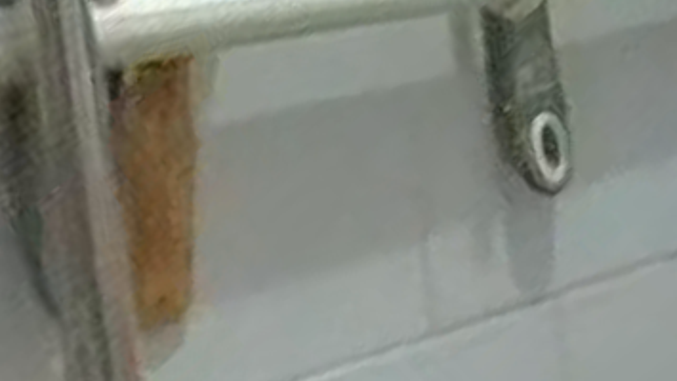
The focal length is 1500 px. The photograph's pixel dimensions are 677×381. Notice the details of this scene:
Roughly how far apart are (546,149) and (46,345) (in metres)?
0.251

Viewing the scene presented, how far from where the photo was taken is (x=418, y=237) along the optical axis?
2.147 ft

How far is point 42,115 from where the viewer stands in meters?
0.484

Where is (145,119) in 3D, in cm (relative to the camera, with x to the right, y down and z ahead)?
(-7.1, -2.7, 56.0)

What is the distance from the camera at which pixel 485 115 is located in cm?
67.5

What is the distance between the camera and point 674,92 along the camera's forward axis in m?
0.814

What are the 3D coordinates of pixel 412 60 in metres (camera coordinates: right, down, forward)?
(0.033, -0.057, 0.656)

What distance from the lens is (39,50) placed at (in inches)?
18.85

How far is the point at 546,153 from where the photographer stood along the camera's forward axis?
685 mm

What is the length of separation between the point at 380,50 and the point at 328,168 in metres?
0.056

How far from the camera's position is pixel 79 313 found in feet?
1.647

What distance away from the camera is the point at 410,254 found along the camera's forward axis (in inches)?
25.78

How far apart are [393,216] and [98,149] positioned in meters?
0.192

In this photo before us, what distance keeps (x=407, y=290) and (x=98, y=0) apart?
21.3 cm

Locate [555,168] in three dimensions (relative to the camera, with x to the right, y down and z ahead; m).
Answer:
(0.098, -0.010, 0.676)

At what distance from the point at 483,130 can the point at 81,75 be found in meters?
0.245

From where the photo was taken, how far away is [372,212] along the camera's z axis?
65.2 cm
